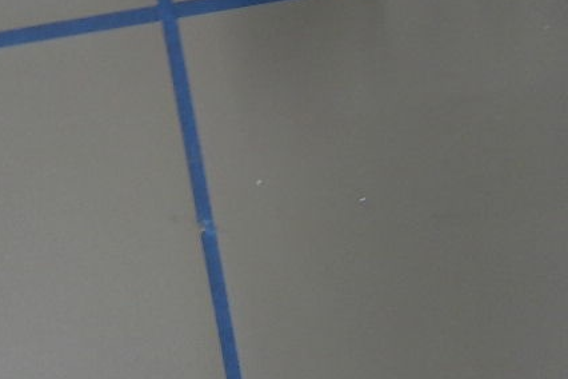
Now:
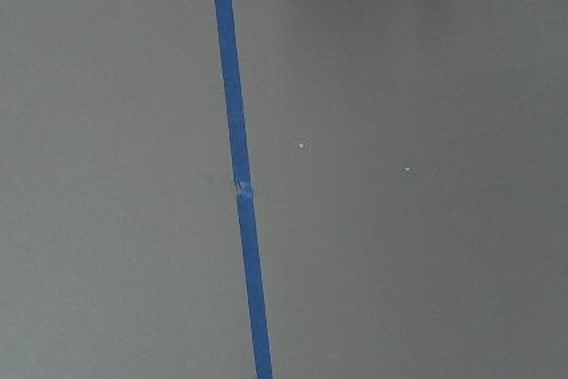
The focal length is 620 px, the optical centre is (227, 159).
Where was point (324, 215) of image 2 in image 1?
[285, 248]
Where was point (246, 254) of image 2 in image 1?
[212, 289]
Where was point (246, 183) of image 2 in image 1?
[208, 221]
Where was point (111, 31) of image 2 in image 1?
[71, 85]
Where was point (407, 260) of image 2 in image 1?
[367, 287]
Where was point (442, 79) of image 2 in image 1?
[388, 112]
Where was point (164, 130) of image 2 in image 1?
[127, 175]
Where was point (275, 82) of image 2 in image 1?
[229, 124]
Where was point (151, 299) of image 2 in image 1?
[124, 337]
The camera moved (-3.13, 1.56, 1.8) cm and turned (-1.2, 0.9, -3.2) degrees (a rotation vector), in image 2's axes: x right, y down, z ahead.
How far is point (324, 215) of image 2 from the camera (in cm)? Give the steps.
Match in image 1: (285, 248)
Lens distortion: small
With the camera's turn undone = (285, 248) rotated by (1.2, -0.9, 3.2) degrees = (270, 237)
Parallax in x = 270 − 324 = -54 px
Pixels from centre = 270 − 227 = 43 px
Depth = (focal length × move right − pixels from centre × move ahead) ÷ parallax = (620 × (-3.13) − 43 × 1.8) ÷ (-54) = (-1940.6 − 77.4) ÷ (-54) = -2018 ÷ (-54) = 37.4 cm
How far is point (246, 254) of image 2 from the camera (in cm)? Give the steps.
Match in image 1: (212, 289)
Lens distortion: small
With the camera's turn undone = (212, 289) rotated by (1.2, -0.9, 3.2) degrees = (195, 274)
Parallax in x = 195 − 246 = -51 px
Pixels from centre = 195 − 227 = -32 px
Depth = (focal length × move right − pixels from centre × move ahead) ÷ parallax = (620 × (-3.13) − (-32) × 1.8) ÷ (-51) = (-1940.6 − (-57.6)) ÷ (-51) = -1883 ÷ (-51) = 36.9 cm
